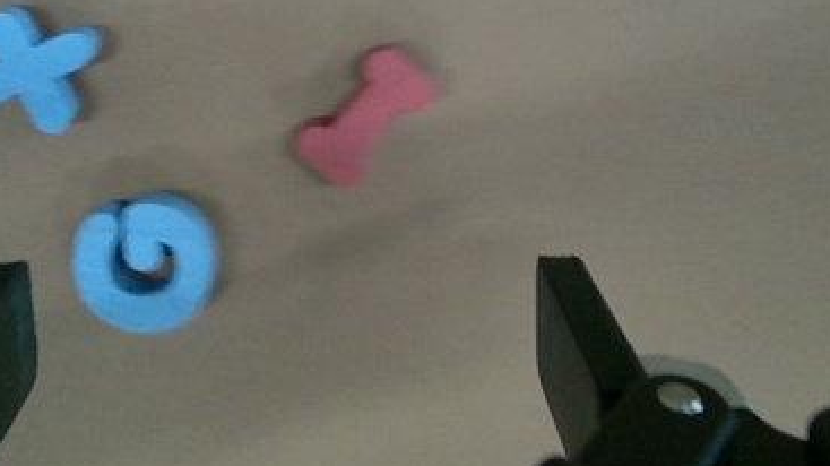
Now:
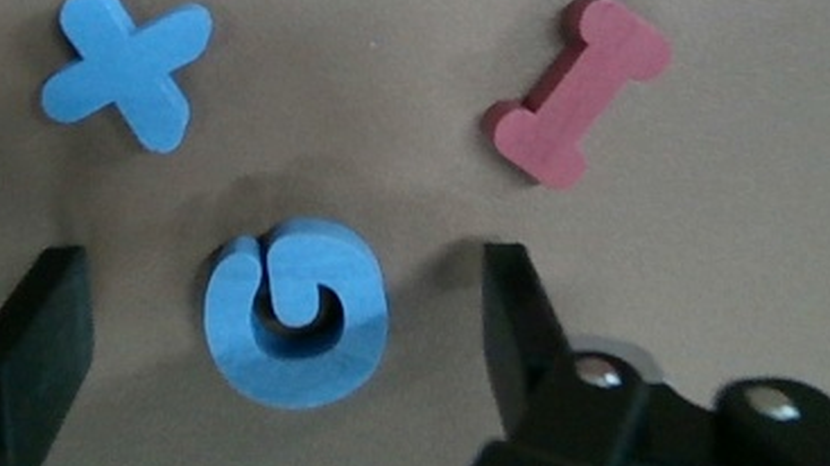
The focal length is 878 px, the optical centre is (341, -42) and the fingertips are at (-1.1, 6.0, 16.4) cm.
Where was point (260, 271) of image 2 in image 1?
[115, 227]
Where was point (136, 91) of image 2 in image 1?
[35, 88]
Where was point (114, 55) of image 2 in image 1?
[20, 60]
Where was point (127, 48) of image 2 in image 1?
[31, 56]
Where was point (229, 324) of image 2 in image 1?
[91, 265]
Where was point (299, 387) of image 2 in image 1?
[142, 316]
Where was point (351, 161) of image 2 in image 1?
[194, 153]
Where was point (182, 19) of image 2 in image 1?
[73, 37]
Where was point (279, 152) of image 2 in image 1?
[141, 141]
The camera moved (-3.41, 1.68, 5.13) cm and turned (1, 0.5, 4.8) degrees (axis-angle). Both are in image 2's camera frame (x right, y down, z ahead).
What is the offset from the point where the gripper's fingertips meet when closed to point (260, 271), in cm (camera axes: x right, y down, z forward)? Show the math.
In image 1: (115, 227)
Lens distortion: small
Corrected for the turn = (115, 227) rotated by (-1, -0.5, -4.8) degrees = (130, 263)
Shift in x = 130 - 260 = -130 px
Pixels from centre = 130 - 341 = -211 px
Depth = (focal length × move right - pixels from centre × move ahead) / shift = (878 × (-3.41) - (-211) × 5.13) / (-130) = (-2993.98 - (-1082.43)) / (-130) = -1911.55 / (-130) = 14.7 cm
Right of the camera = (x - centre x) × depth / focal length = (260 - 341) × 14.7 / 878 = -1.4 cm
Down from the camera = (y - centre y) × depth / focal length = (271 - (-42)) × 14.7 / 878 = 5.2 cm
From the fingertips = (right, down, depth) - fingertips = (-1.4, 5.2, 14.7) - (-1.1, 6.0, 16.4) = (-0.3, -0.8, -1.7) cm
If I closed now, would that point be between the fingertips? yes
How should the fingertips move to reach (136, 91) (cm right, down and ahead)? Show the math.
In image 1: (35, 88)
Lens distortion: small
Corrected for the turn = (35, 88) rotated by (-1, -0.5, -4.8) degrees = (38, 130)
Shift in x = 38 - 136 = -98 px
Pixels from centre = 38 - 341 = -303 px
Depth = (focal length × move right - pixels from centre × move ahead) / shift = (878 × (-3.41) - (-303) × 5.13) / (-98) = (-2993.98 - (-1554.39)) / (-98) = -1439.59 / (-98) = 14.7 cm
Right of the camera = (x - centre x) × depth / focal length = (136 - 341) × 14.7 / 878 = -3.4 cm
Down from the camera = (y - centre y) × depth / focal length = (91 - (-42)) × 14.7 / 878 = 2.2 cm
From the fingertips = (right, down, depth) - fingertips = (-3.4, 2.2, 14.7) - (-1.1, 6.0, 16.4) = (-2.3, -3.8, -1.7) cm
If I closed now, would that point be between the fingertips? no
